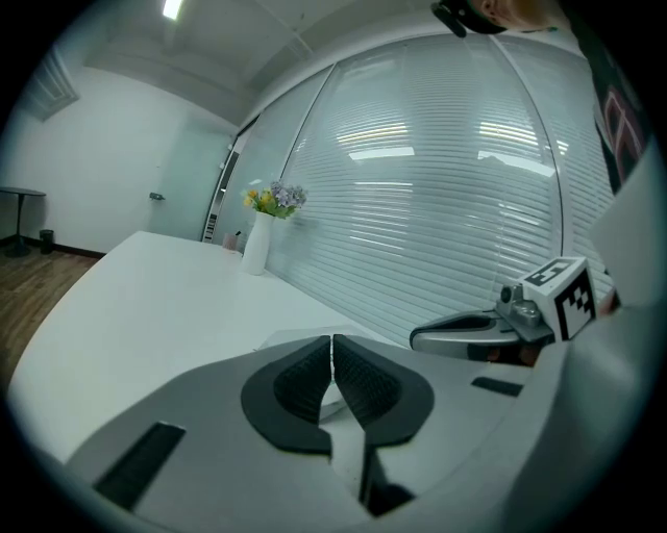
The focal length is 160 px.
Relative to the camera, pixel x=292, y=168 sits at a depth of 30.1 in.
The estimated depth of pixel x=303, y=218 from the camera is 26.1 in.
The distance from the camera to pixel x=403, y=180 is 16.8 in.
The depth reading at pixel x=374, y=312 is 17.3 in.
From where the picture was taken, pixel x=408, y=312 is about 15.2 in away.
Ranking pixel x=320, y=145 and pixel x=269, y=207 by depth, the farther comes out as pixel x=320, y=145.
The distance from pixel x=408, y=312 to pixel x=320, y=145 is 31.9 in.
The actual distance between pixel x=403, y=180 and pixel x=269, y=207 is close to 18.8 in.
